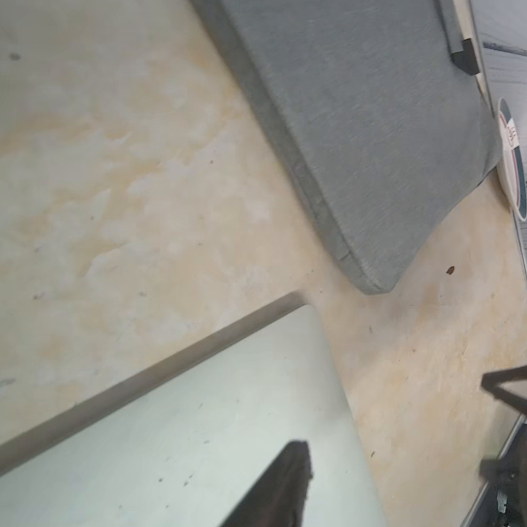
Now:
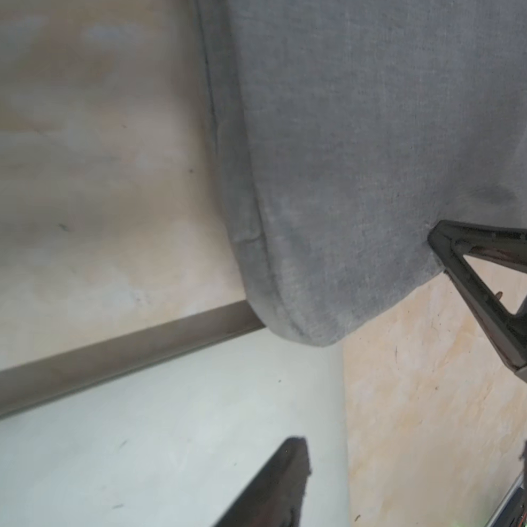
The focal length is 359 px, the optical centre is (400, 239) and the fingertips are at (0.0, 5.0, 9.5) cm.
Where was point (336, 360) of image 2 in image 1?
[322, 342]
